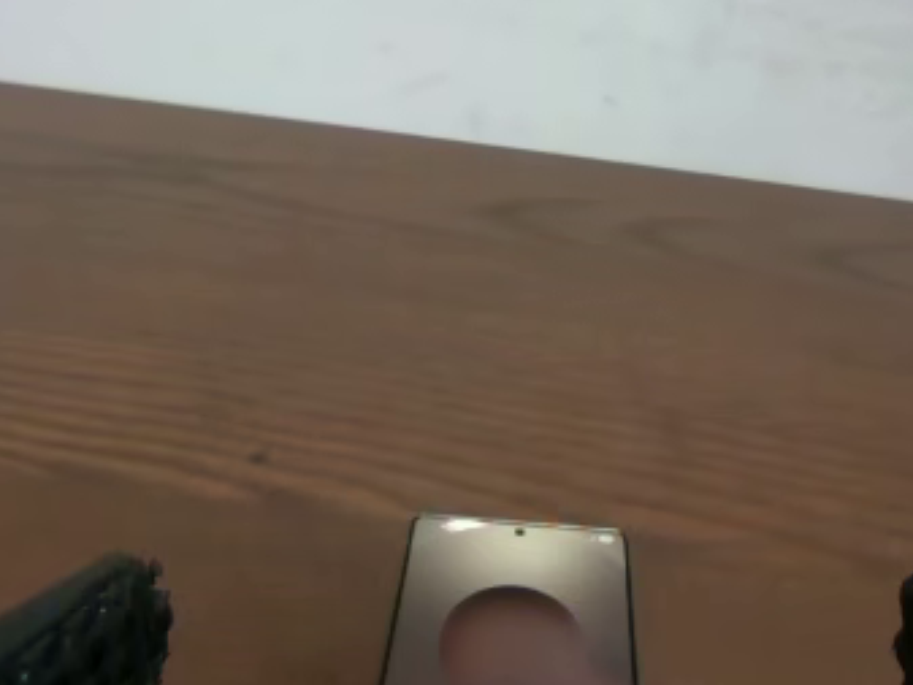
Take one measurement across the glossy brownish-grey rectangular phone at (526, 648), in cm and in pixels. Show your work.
True span ≈ 7.7 cm
Edges: (388, 648), (632, 648)
Span in pixels = 632 − 388 = 244 px
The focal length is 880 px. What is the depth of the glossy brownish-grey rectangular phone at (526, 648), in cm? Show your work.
Depth = focal length × true span / span in pixels = 880 × 7.7 / 244 = 27.8 cm
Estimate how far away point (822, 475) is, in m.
0.364
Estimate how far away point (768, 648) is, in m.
0.288
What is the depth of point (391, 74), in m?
0.589
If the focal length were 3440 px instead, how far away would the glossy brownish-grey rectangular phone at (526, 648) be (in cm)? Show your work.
Depth = focal length × true span / span in pixels = 3440 × 7.7 / 244 = 108.6 cm
